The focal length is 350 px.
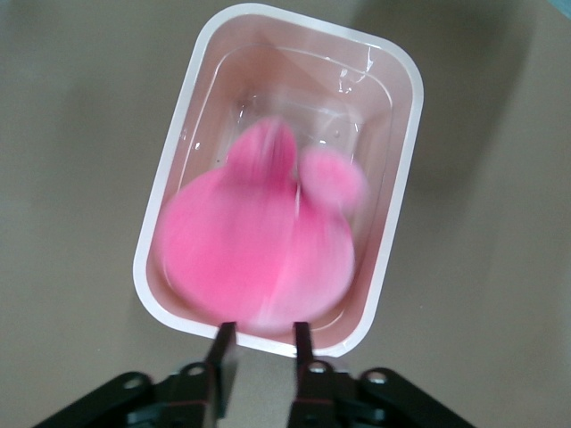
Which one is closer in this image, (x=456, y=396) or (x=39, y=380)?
(x=39, y=380)

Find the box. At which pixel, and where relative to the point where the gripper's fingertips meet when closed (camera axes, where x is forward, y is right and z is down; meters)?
[393, 205], offset (0.180, 0.116, -0.070)

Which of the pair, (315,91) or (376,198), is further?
(315,91)

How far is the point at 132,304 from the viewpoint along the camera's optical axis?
1.490ft

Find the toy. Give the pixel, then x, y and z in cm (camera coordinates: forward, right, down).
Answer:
[260,259], at (28.3, -2.3, 3.6)

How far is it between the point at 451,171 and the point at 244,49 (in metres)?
0.33

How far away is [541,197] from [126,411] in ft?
1.92

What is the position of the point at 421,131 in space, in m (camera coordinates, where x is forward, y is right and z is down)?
(0.493, 0.192, -0.120)

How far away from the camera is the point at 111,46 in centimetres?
47.0

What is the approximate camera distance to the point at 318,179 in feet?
0.95

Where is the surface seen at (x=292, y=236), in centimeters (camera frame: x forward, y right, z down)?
(28.6, 0.4, 1.8)

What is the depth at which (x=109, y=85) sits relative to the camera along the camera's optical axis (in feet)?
1.53

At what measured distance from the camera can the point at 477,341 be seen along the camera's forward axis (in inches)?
19.03

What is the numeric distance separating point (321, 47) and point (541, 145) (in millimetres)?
366

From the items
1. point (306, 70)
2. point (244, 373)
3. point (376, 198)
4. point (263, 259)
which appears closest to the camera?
point (263, 259)

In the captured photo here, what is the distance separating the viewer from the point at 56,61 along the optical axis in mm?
464

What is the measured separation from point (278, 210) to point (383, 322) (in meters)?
0.28

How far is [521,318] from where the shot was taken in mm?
488

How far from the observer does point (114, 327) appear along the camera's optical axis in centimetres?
45.1
